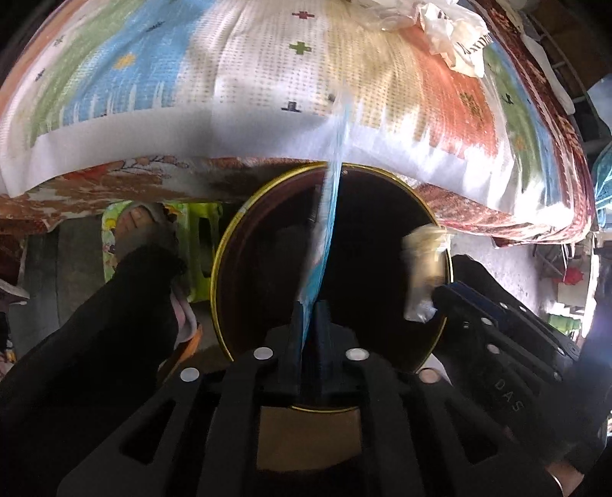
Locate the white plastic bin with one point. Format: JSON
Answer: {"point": null}
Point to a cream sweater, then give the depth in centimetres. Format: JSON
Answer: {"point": null, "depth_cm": null}
